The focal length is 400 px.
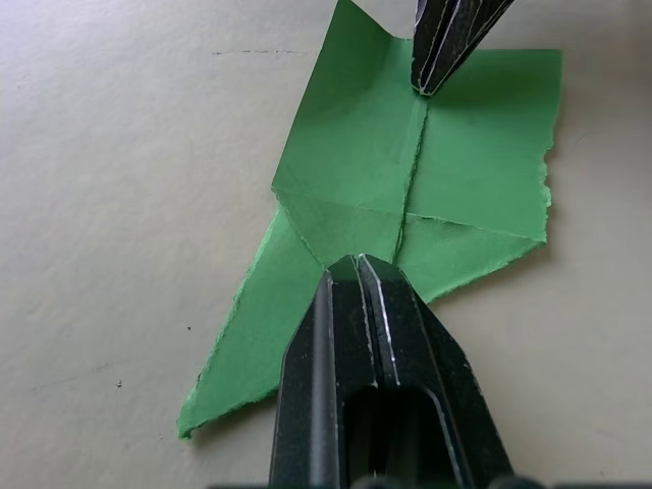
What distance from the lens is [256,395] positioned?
0.088 metres

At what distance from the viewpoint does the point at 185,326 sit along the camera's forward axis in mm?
102

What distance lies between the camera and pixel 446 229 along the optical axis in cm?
10.8

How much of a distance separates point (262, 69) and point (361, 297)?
10.9 centimetres

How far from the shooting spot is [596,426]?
0.083 meters

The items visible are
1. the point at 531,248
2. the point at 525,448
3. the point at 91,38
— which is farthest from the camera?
the point at 91,38

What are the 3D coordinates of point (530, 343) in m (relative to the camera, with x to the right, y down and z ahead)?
(0.048, 0.024, 0.093)

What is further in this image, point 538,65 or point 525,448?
point 538,65

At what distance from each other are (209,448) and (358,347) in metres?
0.048

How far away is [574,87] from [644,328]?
8.0 cm

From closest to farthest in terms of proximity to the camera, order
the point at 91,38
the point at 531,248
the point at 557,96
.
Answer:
the point at 531,248 < the point at 557,96 < the point at 91,38

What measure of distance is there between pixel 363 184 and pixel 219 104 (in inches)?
2.49

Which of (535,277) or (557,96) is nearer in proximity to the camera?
(535,277)

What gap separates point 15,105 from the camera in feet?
0.490

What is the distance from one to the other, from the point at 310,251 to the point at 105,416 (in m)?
0.062

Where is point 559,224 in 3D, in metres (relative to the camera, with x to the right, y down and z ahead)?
(0.063, -0.005, 0.107)

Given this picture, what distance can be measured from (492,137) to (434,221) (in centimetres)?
3.9

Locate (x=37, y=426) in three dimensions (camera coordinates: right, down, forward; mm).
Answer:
(-67, 43, 92)

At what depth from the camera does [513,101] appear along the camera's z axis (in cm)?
13.0

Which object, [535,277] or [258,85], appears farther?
[258,85]

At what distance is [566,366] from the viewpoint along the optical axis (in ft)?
0.295

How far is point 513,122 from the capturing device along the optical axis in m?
0.126

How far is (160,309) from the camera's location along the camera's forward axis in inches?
4.13
